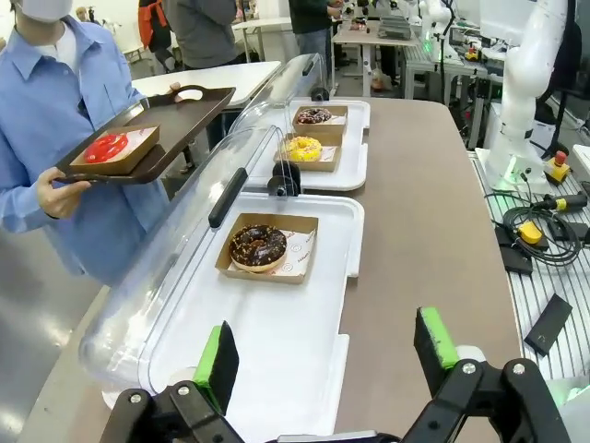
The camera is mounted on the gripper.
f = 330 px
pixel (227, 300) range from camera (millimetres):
488
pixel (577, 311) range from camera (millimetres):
527
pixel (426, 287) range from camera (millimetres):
476
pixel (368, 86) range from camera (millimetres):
2092
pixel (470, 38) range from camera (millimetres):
2277
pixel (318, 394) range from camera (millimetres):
366
